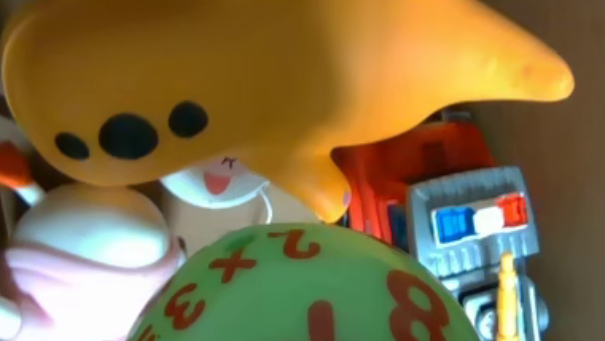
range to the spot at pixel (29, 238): 152 millimeters
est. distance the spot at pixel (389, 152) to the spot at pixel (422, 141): 13 millimeters
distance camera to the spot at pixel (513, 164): 179 millimeters
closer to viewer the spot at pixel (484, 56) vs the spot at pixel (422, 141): The spot at pixel (484, 56)
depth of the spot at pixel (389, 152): 172 millimeters
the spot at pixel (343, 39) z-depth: 133 millimeters
